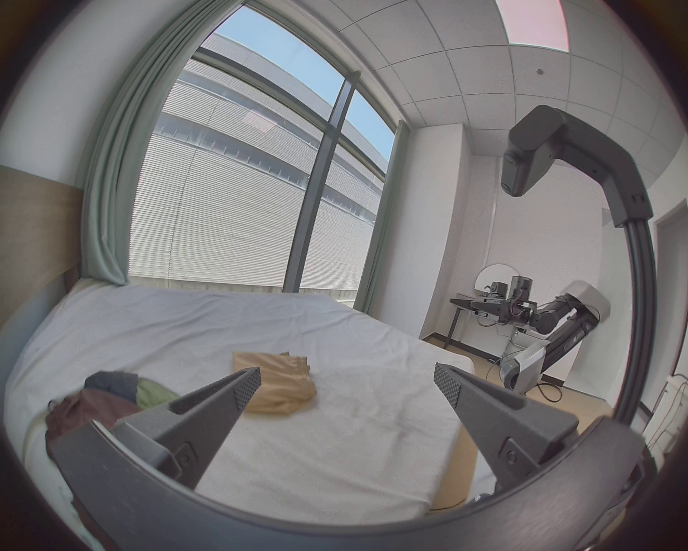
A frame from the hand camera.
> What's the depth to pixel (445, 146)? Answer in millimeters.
1963 millimeters
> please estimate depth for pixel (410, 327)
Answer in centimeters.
211 centimeters
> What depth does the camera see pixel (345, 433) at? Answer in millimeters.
391 millimeters
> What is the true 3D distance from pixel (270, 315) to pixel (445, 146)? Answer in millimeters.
2784 millimeters
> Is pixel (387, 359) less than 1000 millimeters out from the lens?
Yes
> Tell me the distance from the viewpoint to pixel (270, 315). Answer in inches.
40 inches
